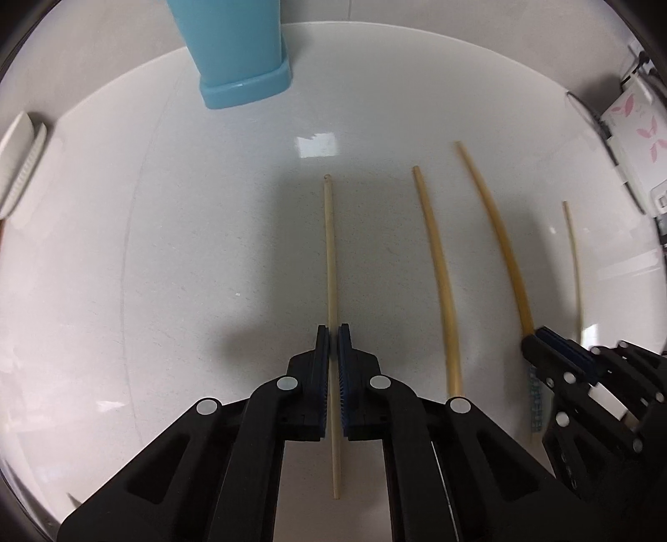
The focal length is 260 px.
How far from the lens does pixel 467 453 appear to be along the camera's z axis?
0.149 ft

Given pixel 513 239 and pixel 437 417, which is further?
pixel 513 239

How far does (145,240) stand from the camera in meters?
0.14

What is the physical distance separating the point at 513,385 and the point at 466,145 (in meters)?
0.18

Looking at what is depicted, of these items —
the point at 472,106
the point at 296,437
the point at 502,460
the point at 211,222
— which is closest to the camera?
the point at 502,460

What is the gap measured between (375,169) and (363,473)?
0.18 metres

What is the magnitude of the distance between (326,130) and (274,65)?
0.07 m

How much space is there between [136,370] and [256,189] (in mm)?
140

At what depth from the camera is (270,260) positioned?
138 mm

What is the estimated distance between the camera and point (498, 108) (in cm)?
18.2

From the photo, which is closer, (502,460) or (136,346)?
(502,460)

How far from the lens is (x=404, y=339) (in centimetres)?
13.1

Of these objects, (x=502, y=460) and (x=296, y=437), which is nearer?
(x=502, y=460)

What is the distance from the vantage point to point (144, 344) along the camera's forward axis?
124mm

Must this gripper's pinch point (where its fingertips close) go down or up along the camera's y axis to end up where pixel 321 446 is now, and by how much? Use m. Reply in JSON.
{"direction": "down", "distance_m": 0.059}

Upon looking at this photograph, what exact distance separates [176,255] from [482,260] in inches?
7.53

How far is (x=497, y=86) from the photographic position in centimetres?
19.2

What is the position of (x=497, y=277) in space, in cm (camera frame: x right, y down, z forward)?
(10.8, 0.3, 14.1)

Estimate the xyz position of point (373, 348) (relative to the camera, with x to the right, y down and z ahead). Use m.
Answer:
(0.023, 0.039, 0.130)

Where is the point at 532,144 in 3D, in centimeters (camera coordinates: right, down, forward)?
(20.4, -13.1, 17.4)

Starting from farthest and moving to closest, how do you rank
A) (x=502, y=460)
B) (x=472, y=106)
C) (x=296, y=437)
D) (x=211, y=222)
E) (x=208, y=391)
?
(x=472, y=106)
(x=211, y=222)
(x=208, y=391)
(x=296, y=437)
(x=502, y=460)

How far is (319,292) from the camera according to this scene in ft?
0.44

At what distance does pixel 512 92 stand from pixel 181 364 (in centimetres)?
42.1

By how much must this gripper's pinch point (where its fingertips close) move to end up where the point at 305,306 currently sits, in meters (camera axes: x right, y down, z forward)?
(-0.013, -0.018, 0.003)

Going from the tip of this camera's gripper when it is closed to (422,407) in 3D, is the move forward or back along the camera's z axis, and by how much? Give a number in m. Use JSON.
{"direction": "back", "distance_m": 0.066}

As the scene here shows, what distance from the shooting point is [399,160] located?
156 millimetres

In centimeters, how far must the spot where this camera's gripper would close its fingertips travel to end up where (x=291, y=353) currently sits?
2.1
